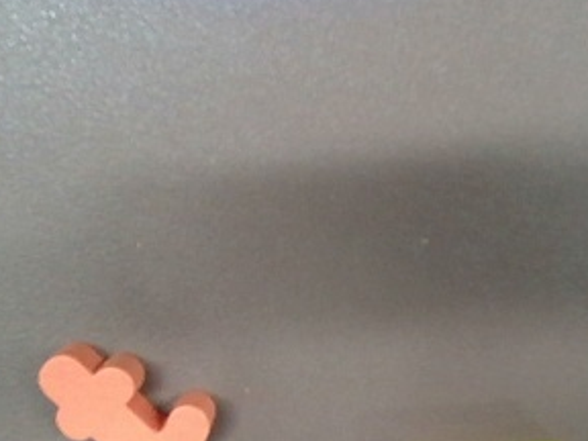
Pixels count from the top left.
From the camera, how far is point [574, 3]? 134 mm
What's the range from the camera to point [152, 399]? 146 mm
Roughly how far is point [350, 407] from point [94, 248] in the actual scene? 55 mm
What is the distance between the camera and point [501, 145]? 138 mm
